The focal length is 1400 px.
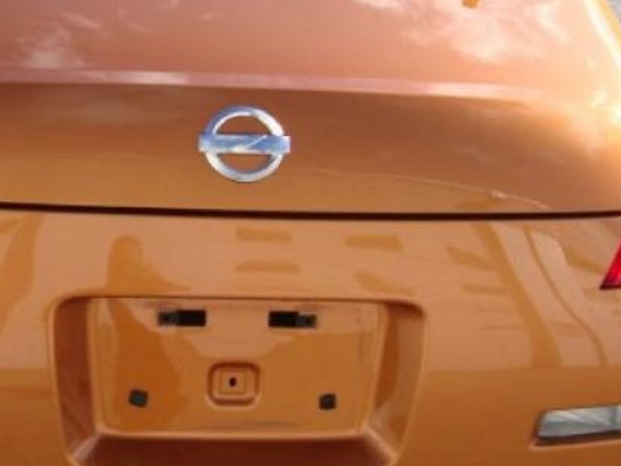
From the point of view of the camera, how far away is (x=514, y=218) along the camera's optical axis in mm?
2247

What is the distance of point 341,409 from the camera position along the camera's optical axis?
226cm

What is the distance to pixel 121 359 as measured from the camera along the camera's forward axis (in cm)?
218

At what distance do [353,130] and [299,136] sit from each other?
9cm

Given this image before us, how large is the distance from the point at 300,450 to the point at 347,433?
8 cm

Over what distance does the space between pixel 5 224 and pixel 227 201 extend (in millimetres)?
343

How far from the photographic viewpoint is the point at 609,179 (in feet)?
7.62

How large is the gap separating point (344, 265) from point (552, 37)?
0.67 m

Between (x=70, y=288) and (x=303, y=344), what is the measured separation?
1.24 feet

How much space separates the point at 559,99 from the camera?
2363 mm

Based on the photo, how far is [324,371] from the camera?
2.23 metres

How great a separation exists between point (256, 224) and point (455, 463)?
512 millimetres

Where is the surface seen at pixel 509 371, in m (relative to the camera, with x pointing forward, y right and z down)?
(2.26, 0.31, 0.22)

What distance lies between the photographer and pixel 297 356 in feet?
7.27

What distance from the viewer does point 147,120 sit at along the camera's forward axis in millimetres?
2143

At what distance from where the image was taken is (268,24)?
2.40m

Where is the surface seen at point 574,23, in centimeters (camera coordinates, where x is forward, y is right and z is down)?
(264, 49, -39)

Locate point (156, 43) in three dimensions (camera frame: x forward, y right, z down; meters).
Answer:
(2.30, -0.25, -0.32)
